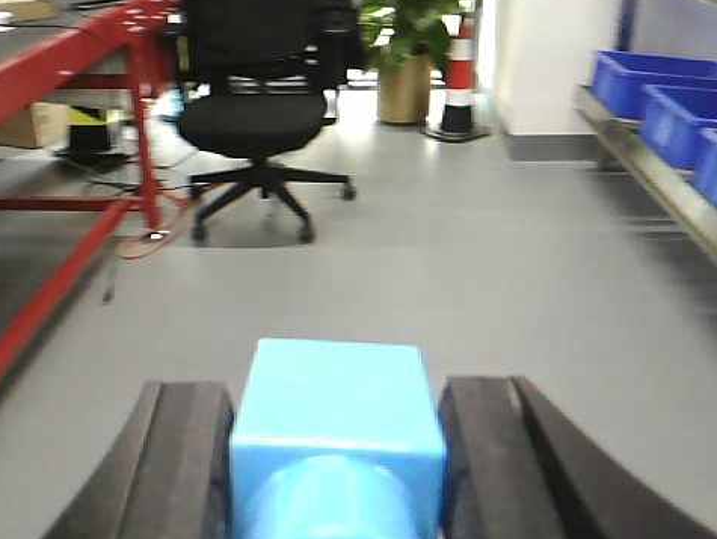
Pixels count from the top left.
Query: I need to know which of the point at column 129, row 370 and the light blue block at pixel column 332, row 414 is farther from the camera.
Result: The point at column 129, row 370
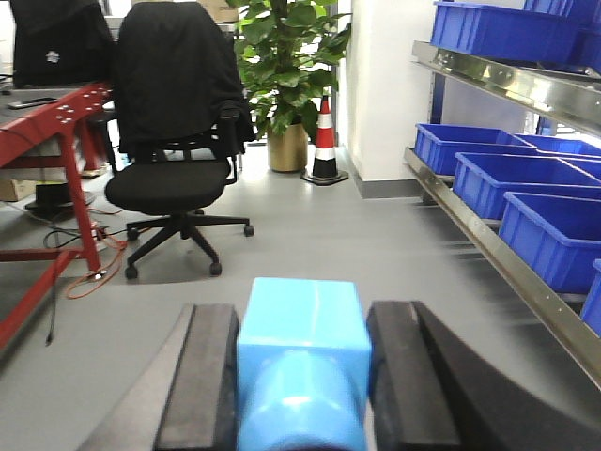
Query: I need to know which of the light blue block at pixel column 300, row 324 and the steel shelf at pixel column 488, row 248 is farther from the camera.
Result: The steel shelf
